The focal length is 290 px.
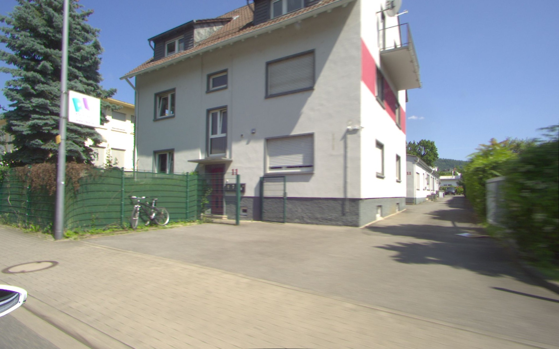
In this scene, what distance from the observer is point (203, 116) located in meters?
13.6

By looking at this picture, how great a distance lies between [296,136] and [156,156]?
8.58 meters

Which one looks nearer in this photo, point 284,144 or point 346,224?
point 346,224

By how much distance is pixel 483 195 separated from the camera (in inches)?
450

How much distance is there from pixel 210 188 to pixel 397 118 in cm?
1153

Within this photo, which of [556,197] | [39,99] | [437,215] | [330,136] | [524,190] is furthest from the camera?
[437,215]

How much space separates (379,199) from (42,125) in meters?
15.2

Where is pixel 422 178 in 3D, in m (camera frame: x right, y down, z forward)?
(14.46, -0.13, 29.07)

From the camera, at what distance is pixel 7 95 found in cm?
1209

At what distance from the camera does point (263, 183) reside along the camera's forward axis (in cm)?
1147

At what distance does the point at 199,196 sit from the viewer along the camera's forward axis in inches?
450

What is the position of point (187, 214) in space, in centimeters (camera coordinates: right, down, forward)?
(-356, 130, 1105)

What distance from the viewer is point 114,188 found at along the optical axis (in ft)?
28.7

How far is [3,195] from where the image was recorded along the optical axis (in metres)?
10.2

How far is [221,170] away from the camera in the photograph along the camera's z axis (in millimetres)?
13227

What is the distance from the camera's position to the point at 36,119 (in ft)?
41.8

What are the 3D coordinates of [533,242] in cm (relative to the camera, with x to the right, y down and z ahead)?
(442, 105, 498)

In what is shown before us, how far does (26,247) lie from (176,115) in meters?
9.41

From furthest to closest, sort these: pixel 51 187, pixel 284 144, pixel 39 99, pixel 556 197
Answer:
1. pixel 39 99
2. pixel 284 144
3. pixel 51 187
4. pixel 556 197

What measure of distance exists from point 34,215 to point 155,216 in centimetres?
340

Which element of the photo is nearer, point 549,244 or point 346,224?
point 549,244

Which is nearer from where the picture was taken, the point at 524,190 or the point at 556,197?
the point at 556,197

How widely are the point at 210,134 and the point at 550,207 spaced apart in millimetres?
12027
